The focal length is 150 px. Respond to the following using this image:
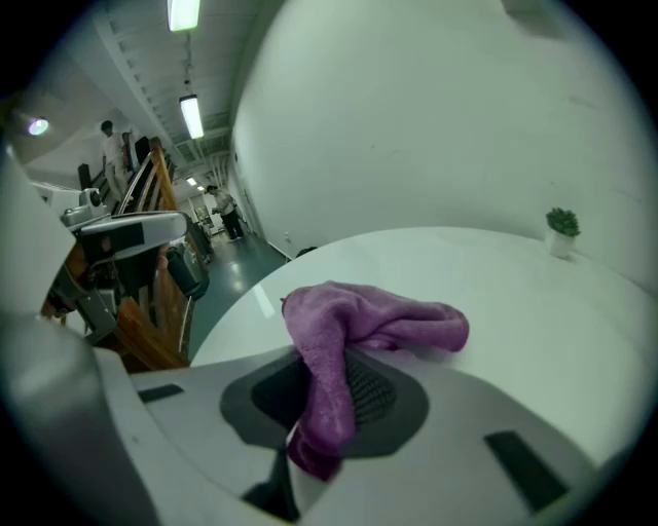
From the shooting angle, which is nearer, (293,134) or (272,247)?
(293,134)

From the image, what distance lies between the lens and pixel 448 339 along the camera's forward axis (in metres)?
0.086

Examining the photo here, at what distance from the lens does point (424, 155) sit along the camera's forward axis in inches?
13.37

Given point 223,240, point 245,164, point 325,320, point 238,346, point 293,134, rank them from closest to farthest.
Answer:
point 325,320 < point 238,346 < point 293,134 < point 245,164 < point 223,240

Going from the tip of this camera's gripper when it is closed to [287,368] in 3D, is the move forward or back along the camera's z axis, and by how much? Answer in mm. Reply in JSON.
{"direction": "back", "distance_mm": 36}

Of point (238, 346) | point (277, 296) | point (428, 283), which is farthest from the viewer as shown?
point (277, 296)

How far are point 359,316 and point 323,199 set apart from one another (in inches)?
32.33

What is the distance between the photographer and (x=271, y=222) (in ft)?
6.137

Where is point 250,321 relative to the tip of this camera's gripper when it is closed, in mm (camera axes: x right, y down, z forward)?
(-96, 20, 76)

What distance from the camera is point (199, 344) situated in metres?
1.036

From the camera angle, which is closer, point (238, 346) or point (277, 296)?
point (238, 346)

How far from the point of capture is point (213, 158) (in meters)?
2.900

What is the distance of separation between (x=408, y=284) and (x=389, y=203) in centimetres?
41.7

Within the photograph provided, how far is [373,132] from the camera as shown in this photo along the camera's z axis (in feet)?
1.362

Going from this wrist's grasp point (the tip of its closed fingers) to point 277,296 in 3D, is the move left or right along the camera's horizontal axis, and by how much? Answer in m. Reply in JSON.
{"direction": "left", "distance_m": 0.070}

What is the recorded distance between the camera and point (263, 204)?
1.860 m

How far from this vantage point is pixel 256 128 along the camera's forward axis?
1150mm

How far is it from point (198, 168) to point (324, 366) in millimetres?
5009

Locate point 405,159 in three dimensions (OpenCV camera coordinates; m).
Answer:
(0.227, -0.316, 0.388)

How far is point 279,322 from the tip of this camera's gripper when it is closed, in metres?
0.089

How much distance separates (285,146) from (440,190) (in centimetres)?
100.8

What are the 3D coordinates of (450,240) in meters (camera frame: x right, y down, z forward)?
(0.230, -0.045, 0.251)

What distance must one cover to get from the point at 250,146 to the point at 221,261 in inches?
78.62

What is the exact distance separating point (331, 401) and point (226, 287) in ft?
7.041

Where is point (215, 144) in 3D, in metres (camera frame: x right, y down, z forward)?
(-2.517, -2.651, 2.435)

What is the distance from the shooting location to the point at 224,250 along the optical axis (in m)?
2.993

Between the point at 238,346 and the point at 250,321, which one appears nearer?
the point at 238,346
